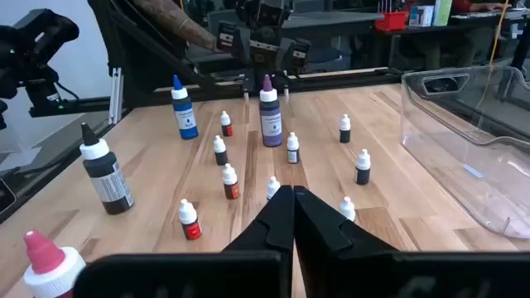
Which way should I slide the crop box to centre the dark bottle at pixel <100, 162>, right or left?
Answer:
left
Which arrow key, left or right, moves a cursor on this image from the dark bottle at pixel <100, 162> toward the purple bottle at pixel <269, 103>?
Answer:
right
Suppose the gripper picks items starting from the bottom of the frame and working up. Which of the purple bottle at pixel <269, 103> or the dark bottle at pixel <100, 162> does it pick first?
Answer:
the dark bottle
